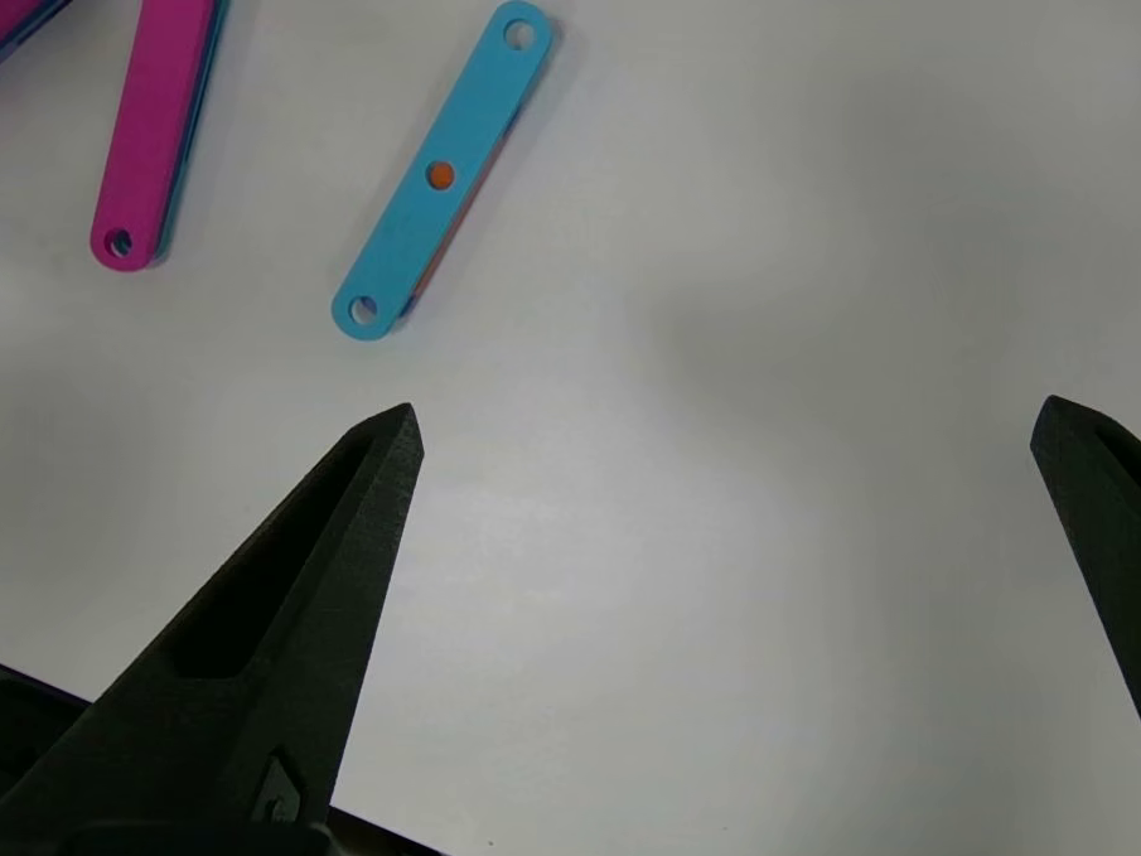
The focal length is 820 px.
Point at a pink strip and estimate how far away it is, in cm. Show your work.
Position in the image: (129, 172)
Edge pixels: (115, 123), (181, 139)
Size in the image = √((181 − 115)² + (139 − 123)²) = 68 px
Actual size ≈ 2.2 cm
Depth = focal length × actual size / size in the image = 820 × 2.2 / 68 = 26.5 cm
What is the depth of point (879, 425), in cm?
28.1
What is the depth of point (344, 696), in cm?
9.9
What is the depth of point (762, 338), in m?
0.278
